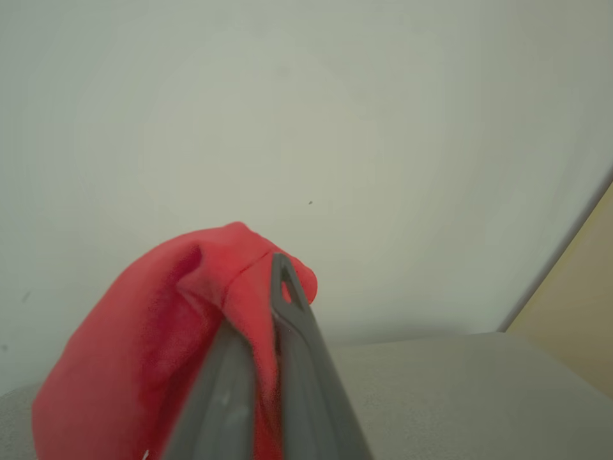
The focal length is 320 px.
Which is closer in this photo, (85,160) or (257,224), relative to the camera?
(85,160)

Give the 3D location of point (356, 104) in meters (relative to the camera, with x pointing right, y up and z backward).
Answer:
(0.064, 0.163, -0.419)

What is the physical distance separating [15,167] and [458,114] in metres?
0.576

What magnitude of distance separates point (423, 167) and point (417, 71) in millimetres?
141

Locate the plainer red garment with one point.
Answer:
[146, 357]

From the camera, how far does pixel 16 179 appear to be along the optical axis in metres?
0.306

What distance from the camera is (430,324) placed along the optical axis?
0.752 m

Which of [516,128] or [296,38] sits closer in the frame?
[296,38]

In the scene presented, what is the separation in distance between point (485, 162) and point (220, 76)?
454 mm

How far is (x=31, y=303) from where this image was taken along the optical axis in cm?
36.1

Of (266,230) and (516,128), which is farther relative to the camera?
(516,128)

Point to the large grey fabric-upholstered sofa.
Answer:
(447,384)

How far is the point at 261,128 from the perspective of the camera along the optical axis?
388 millimetres

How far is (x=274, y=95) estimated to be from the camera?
1.236ft

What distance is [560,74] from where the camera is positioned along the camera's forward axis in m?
0.512

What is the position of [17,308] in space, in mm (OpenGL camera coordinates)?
(-379, -102, -356)

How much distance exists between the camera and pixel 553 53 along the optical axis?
19.14 inches

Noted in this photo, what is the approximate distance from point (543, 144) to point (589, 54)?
0.145 metres

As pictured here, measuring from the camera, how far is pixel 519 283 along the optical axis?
0.808 m
